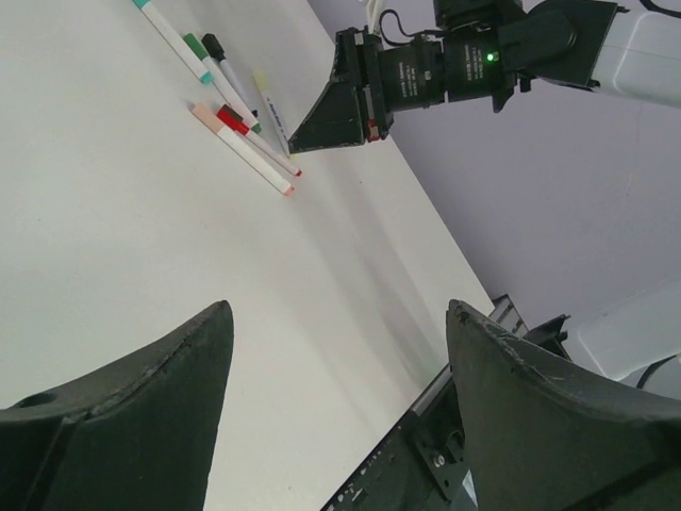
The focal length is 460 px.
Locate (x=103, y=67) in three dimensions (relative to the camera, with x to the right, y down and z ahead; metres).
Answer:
(-0.196, -0.156, 0.379)

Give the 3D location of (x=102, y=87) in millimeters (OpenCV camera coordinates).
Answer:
(-192, -135, 368)

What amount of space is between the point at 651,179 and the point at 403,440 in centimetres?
50.2

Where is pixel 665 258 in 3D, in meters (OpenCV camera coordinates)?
(0.455, 0.004, 0.629)

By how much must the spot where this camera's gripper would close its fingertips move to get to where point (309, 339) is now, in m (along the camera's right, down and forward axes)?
(-0.027, 0.054, 0.246)

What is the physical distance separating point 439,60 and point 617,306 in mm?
253

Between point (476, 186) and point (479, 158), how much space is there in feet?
0.150

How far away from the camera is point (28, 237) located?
273 mm

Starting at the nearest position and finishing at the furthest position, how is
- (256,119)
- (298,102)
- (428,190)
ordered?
(256,119) → (298,102) → (428,190)

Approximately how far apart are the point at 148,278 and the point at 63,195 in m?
0.076

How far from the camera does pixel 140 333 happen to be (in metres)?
0.294

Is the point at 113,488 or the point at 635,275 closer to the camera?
the point at 113,488

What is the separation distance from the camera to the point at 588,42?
328 millimetres

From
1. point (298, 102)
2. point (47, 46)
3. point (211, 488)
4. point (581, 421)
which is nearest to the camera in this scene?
point (581, 421)

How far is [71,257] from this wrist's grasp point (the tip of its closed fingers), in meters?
0.218

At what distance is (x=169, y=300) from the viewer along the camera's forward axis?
32.0cm

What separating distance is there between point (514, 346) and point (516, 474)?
0.088 ft

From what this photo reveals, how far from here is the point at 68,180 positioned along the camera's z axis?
30.9 centimetres

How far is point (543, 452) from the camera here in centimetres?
7.7

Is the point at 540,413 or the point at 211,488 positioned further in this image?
the point at 211,488

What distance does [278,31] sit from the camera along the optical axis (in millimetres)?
636

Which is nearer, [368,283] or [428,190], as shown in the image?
[368,283]

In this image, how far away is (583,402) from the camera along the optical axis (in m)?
0.069

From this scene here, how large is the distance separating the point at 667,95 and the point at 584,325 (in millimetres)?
190

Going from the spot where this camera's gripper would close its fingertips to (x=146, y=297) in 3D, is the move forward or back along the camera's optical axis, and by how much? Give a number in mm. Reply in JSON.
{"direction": "forward", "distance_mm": 159}

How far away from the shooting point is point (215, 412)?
0.128 meters

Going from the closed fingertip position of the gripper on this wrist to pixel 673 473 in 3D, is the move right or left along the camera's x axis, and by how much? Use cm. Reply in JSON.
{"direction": "right", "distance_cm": 3.8}
